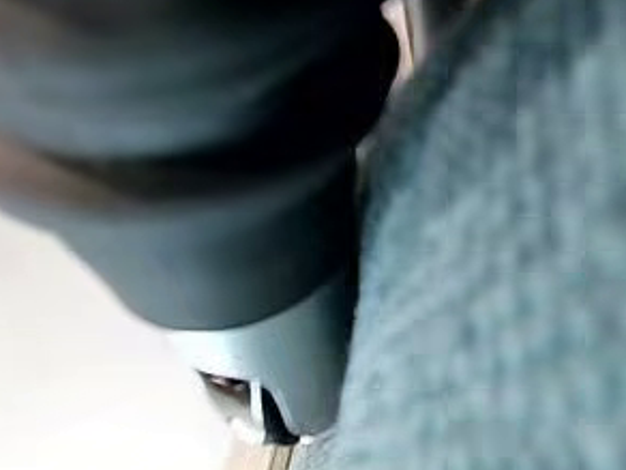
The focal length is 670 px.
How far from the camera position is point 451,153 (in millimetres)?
79

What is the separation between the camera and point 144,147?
7.6 centimetres

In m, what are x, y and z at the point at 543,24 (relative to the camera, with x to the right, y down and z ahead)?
(0.024, -0.022, 0.067)

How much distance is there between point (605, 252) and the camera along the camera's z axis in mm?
64

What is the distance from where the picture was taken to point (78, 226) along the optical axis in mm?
86

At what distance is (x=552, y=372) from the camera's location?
0.065 m

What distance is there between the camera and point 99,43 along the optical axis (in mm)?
65

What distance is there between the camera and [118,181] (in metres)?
0.080

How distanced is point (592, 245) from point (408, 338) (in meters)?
0.026

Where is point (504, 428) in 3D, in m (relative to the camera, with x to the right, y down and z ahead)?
(0.020, 0.020, 0.069)

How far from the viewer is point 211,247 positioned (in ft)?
0.279

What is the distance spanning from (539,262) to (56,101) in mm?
52

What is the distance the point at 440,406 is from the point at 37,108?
0.054 metres

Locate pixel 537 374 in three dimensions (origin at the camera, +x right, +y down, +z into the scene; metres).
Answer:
(0.023, 0.014, 0.066)

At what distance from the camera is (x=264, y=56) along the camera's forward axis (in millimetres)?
66

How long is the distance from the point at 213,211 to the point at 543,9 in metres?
0.042

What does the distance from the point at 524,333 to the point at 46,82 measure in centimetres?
5.4
